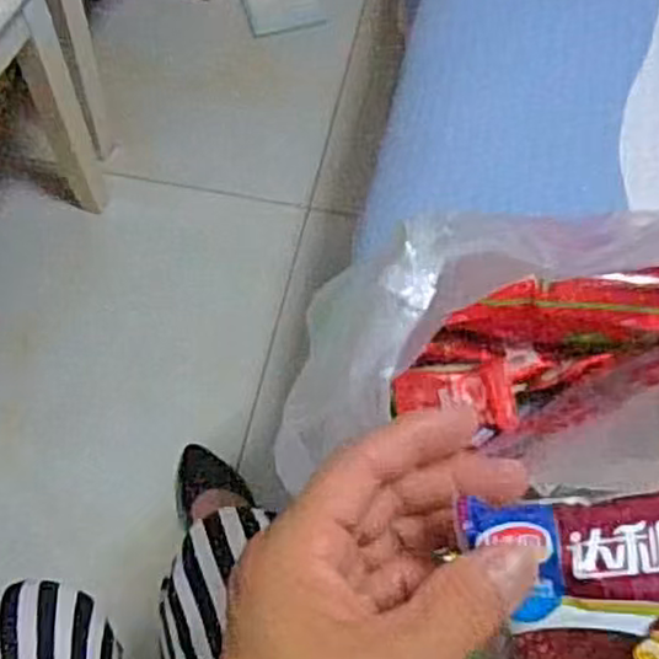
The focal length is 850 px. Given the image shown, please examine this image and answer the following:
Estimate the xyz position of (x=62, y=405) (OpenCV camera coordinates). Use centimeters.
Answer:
(-37.1, 10.4, 115.0)

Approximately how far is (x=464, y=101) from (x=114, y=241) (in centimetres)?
61.6

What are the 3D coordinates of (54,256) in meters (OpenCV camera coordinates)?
(-0.385, -0.103, 1.149)

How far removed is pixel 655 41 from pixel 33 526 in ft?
2.966

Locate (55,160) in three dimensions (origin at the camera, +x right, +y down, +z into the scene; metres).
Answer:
(-0.374, -0.232, 1.116)

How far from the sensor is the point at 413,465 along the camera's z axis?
0.288 meters

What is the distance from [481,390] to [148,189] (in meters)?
0.814

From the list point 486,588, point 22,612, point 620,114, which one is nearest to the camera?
point 486,588

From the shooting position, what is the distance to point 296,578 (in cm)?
25.6

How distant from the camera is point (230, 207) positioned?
130.2 cm

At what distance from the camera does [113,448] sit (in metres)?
1.198

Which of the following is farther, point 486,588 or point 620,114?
point 620,114

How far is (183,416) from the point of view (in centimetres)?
125.6

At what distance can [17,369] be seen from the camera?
1.099 metres

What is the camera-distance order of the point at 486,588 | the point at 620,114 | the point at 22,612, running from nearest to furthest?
the point at 486,588 → the point at 22,612 → the point at 620,114

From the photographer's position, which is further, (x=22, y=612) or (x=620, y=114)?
(x=620, y=114)

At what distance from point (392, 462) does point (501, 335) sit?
0.968 ft

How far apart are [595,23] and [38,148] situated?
2.354ft

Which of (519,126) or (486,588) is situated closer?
(486,588)

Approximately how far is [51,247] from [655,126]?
78.1cm

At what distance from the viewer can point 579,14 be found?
0.800 metres

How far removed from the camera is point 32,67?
903mm

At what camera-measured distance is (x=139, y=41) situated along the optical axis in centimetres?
134.6
